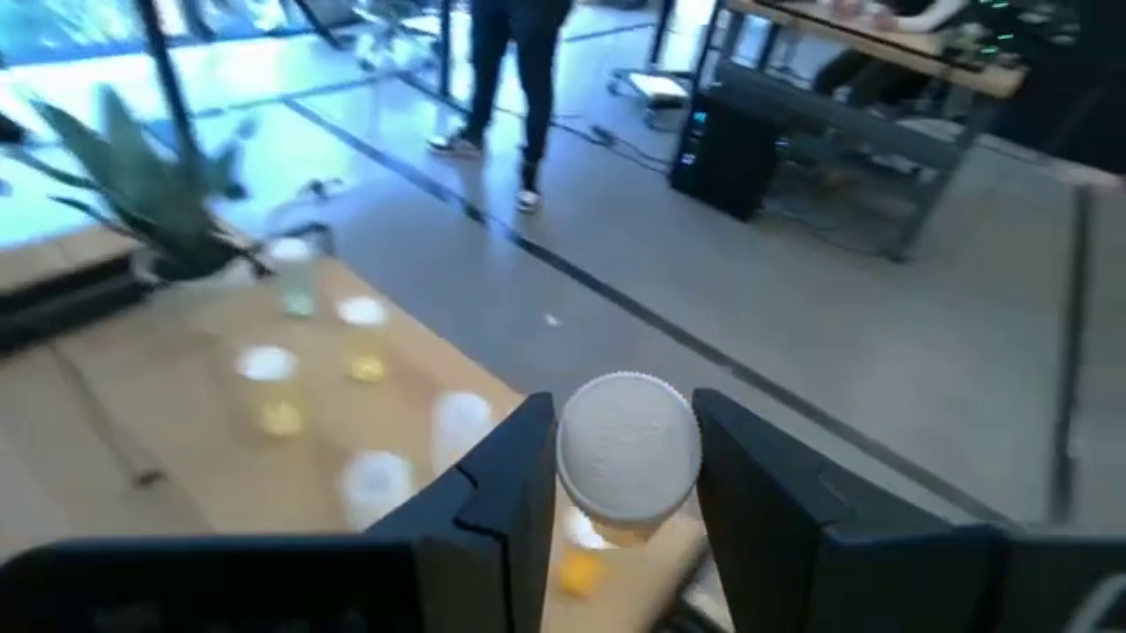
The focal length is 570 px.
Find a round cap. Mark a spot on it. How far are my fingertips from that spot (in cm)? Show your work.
Where the fingertips would meet: at (630, 414), depth ~ 10.9 cm
Round cap: at (627, 447), depth ~ 9.9 cm
Forward = object depth - fingertip depth = 9.9 - 10.9 = -1.0 cm
Right of the fingertips ~ -0.2 cm
Down from the fingertips ~ 0.4 cm
Total distance = sqrt(forward**2 + right**2 + down**2) = sqrt((-1.0)**2 + (-0.2)**2 + 0.4**2) = 1.1 cm
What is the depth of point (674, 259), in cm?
242.4
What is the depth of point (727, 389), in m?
1.90
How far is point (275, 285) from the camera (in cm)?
46.0
